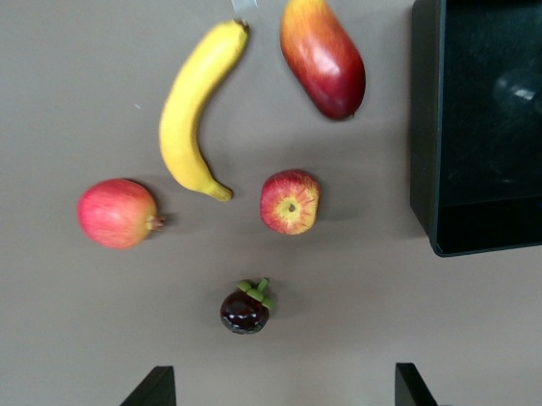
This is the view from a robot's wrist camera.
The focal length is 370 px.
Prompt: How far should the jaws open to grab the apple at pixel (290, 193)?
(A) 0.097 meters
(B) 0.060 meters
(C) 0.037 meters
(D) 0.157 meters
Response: (B)

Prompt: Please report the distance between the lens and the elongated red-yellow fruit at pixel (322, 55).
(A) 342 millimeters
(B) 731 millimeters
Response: (A)

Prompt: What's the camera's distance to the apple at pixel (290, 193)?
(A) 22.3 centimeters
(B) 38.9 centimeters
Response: (B)

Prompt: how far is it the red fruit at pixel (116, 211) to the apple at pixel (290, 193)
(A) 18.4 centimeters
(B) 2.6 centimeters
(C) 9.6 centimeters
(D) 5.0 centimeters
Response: (A)

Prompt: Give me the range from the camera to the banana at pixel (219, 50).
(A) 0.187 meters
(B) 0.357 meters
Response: (B)

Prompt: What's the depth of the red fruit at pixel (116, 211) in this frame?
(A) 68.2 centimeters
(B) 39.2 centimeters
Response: (B)

